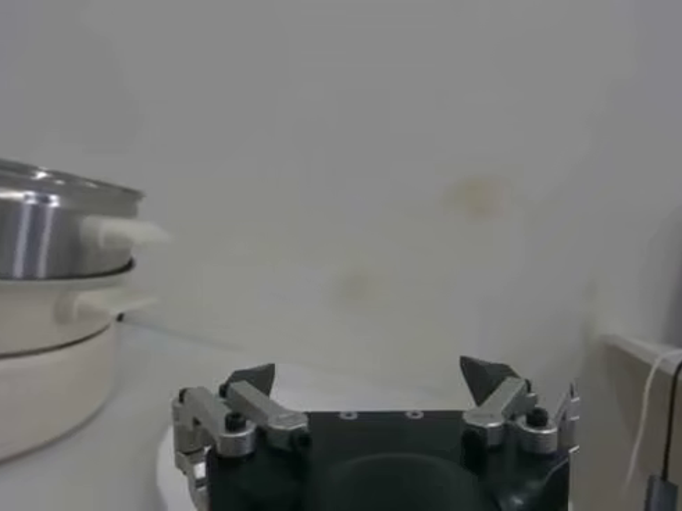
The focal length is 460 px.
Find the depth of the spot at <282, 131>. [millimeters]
Approx. 726 mm.
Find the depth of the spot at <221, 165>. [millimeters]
Approx. 732 mm.
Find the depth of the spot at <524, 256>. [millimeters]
Approx. 721 mm.
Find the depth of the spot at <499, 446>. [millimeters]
Approx. 150 mm.
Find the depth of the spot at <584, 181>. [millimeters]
Approx. 712 mm.
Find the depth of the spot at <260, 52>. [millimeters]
Approx. 724 mm.
